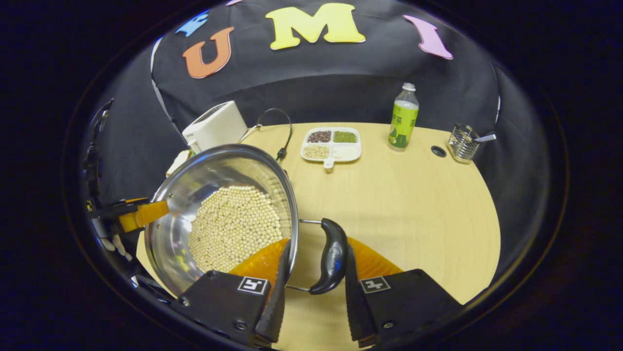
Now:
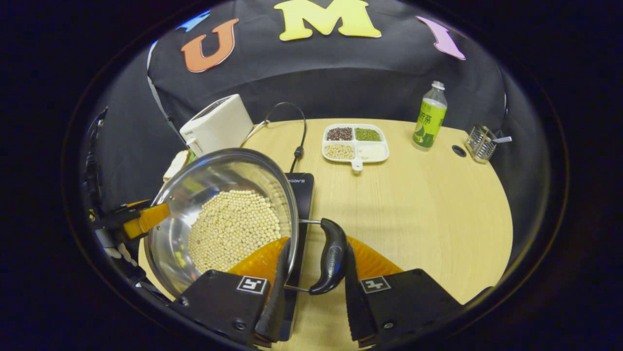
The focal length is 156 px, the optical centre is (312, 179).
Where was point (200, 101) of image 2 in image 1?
[201, 105]
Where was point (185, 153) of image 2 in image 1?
[186, 152]
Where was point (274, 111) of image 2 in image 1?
[263, 116]
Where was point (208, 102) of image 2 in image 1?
[207, 107]
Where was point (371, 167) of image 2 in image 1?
[343, 166]
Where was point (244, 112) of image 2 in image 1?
[239, 117]
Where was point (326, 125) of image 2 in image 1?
[309, 128]
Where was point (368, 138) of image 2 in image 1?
[344, 140]
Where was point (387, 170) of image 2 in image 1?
[358, 169]
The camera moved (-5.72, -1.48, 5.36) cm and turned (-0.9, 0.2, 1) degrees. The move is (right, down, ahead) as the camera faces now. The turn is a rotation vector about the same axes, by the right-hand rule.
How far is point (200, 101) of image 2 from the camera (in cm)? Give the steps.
Match in image 1: (201, 105)
Lens distortion: too large to triangulate
Depth ≈ 50.8 cm
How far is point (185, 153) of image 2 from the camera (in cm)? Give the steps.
Match in image 1: (186, 152)
Lens distortion: too large to triangulate
Depth ≈ 41.8 cm
